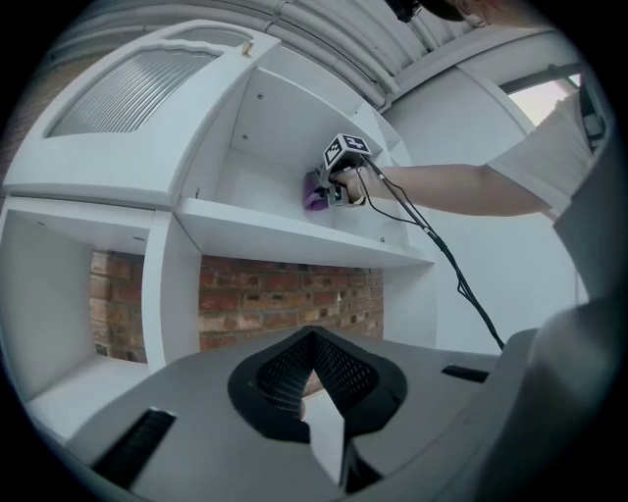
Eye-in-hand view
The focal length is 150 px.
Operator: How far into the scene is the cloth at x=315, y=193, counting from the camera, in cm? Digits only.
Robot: 42.6
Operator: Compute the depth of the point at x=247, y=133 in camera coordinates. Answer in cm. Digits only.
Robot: 32.1
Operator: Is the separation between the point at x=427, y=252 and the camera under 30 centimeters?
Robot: nope
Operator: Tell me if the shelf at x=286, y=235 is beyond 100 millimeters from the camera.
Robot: yep
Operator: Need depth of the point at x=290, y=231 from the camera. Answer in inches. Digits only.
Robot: 6.1
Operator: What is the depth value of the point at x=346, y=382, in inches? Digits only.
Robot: 2.5
